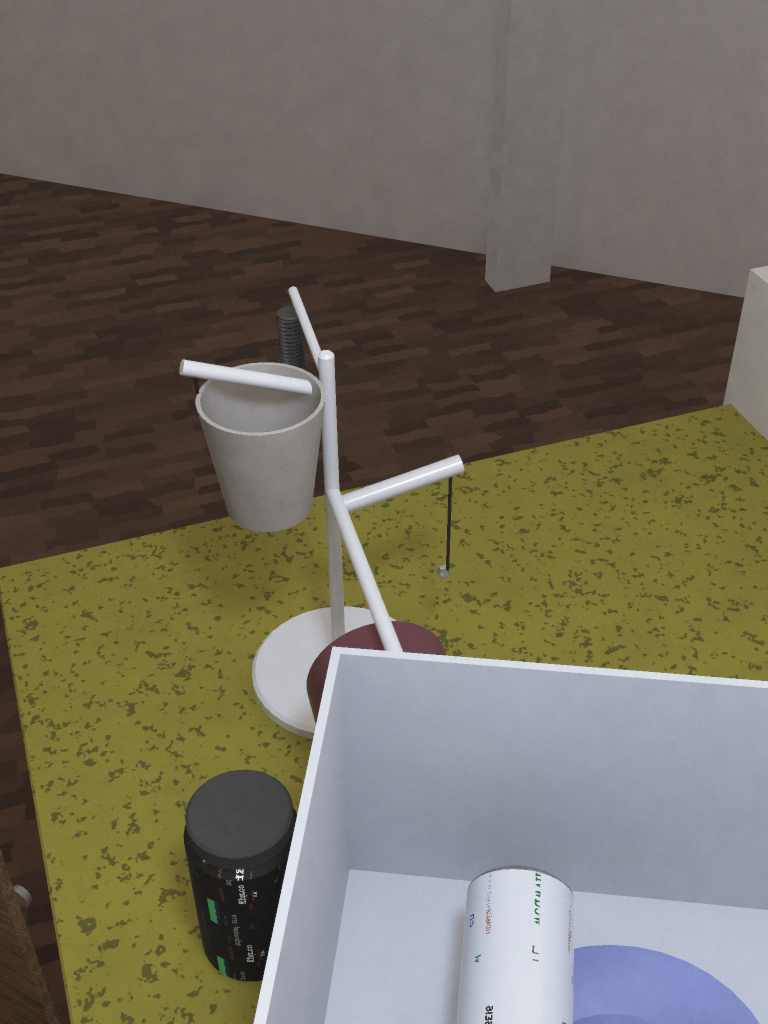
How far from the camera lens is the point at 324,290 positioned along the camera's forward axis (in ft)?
10.953

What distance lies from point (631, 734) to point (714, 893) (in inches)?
6.74

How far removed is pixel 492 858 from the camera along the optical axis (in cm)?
84.2

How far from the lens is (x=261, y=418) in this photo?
85.9 centimetres

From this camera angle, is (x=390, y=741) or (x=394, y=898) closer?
(x=390, y=741)

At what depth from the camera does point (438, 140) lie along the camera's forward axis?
333.2 cm

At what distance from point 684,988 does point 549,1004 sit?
0.359 ft

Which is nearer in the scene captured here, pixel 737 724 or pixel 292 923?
pixel 292 923

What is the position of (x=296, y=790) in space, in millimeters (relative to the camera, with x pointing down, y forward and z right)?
(209, 928, -66)

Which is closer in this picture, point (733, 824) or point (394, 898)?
point (733, 824)

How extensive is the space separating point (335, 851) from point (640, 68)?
105.56 inches

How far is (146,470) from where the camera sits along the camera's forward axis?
2724 millimetres

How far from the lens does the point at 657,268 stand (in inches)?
131.07

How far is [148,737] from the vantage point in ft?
3.178

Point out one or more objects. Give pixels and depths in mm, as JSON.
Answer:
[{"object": "cup", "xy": [264, 461], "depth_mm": 793}]

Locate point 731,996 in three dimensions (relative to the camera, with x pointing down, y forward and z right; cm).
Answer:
(28.7, 73.2, 20.6)

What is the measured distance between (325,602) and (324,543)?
0.261 feet

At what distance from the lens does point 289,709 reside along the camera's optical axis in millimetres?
971
